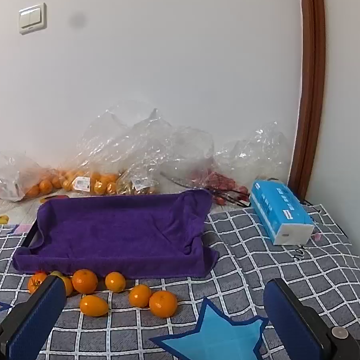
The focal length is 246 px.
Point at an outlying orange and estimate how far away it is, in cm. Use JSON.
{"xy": [163, 303], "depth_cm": 31.9}
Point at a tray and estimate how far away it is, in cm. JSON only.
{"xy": [116, 233], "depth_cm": 48.3}
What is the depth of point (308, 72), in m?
0.525
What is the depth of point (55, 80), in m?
0.564
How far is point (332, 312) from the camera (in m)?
0.291
